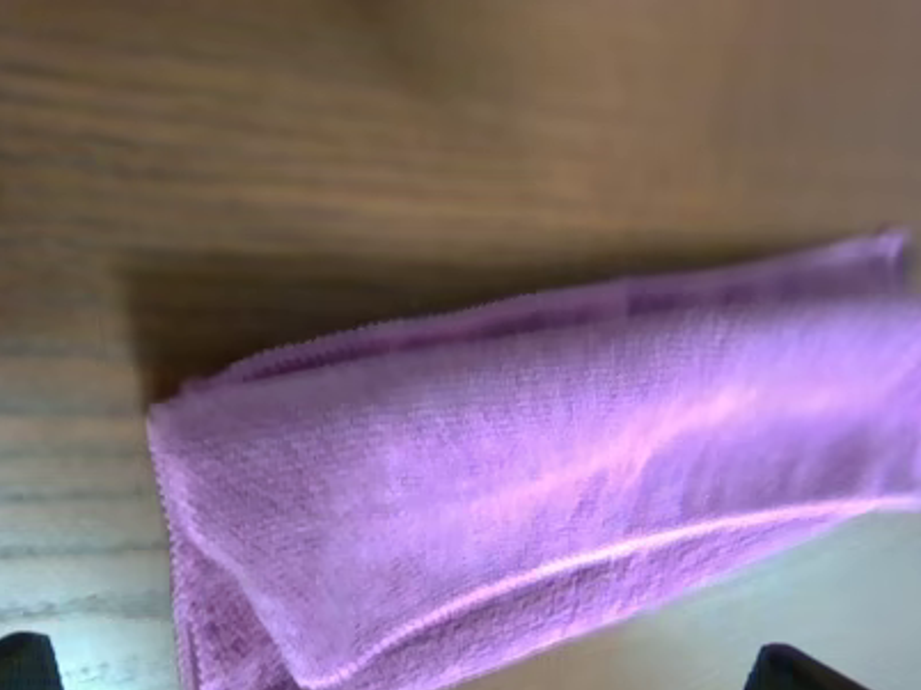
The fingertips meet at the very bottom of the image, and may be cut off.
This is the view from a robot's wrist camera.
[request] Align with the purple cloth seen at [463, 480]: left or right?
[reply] Right
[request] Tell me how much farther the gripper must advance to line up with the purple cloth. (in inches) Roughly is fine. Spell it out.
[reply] Three inches
